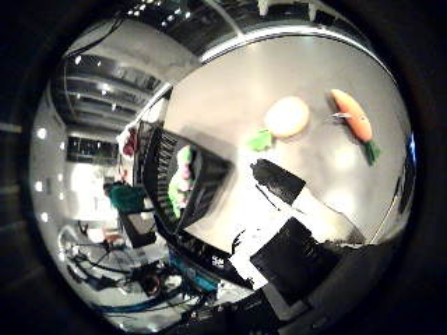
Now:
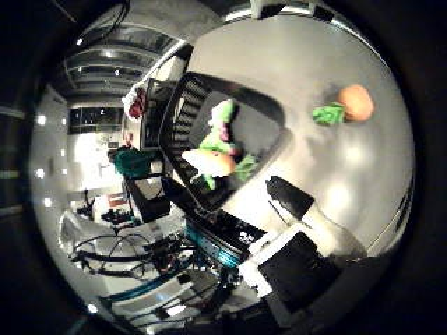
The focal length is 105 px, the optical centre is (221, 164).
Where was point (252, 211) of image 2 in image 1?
[216, 236]
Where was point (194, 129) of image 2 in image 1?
[169, 169]
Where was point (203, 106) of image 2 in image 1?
[174, 151]
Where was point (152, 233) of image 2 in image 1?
[139, 257]
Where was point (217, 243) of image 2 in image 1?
[193, 267]
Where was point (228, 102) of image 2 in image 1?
[187, 148]
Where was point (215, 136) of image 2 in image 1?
[179, 174]
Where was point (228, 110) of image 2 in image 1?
[186, 154]
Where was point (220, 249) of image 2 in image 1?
[196, 273]
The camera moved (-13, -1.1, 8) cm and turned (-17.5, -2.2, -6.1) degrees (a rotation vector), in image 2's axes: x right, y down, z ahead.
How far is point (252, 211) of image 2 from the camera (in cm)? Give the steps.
Same point in image 1: (216, 236)
Lens distortion: too large to triangulate
Depth ≈ 33.2 cm
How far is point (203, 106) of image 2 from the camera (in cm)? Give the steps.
Same point in image 1: (174, 151)
Lens distortion: too large to triangulate
Depth ≈ 40.5 cm
